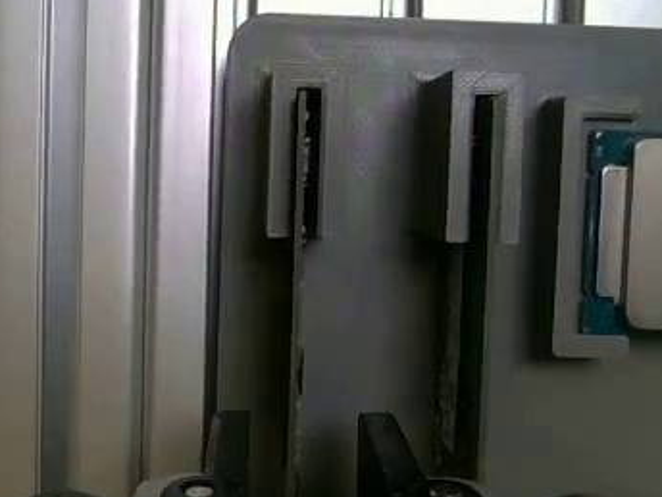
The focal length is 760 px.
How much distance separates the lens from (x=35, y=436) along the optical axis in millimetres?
178

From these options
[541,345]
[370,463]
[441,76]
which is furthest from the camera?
[541,345]

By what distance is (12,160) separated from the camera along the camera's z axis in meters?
0.173

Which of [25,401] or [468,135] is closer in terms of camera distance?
[468,135]

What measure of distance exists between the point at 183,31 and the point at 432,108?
0.200ft

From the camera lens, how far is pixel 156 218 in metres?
0.179

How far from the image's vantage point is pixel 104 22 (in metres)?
0.174

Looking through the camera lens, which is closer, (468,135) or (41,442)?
(468,135)

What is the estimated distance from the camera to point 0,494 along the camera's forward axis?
0.583 feet

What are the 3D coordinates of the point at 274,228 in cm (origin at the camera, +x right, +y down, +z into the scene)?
(-1.2, -0.4, 15.4)

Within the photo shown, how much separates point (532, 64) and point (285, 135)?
6.5cm

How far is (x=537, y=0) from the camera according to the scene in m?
0.187

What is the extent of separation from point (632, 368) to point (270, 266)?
8.9 centimetres

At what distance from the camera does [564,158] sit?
17.2 centimetres

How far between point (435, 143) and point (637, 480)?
0.096 meters

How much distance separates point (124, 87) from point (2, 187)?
0.124 ft

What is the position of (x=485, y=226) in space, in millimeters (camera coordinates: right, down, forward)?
(30, -5, 156)

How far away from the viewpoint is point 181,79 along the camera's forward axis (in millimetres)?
177

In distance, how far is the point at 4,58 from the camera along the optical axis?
0.562 feet

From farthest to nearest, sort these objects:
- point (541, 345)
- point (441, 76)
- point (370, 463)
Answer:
1. point (541, 345)
2. point (441, 76)
3. point (370, 463)

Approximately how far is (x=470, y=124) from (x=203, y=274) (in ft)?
0.232

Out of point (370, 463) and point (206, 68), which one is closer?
point (370, 463)

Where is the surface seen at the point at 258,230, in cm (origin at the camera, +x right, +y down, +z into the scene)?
(-1.7, -0.4, 17.7)
